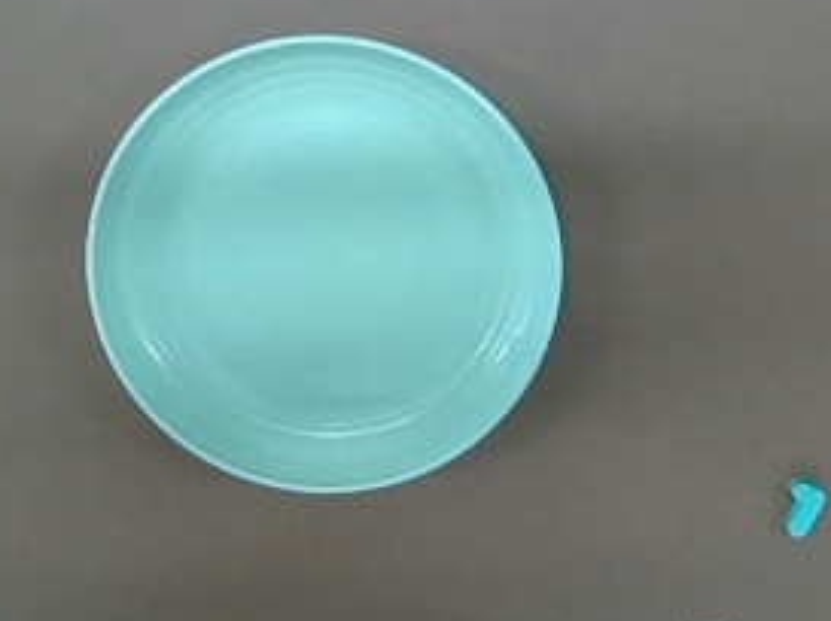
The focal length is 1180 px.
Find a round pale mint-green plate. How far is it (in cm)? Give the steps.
Location: (324, 257)
Edge pixels: (89, 264), (561, 264)
Apparent size = 561 - 89 = 472 px
Actual size ~ 19.6 cm
Distance = focal length * actual size / apparent size = 1180 * 19.6 / 472 = 49.0 cm
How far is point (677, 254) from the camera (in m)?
0.517
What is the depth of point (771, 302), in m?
0.522
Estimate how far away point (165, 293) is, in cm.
51.1
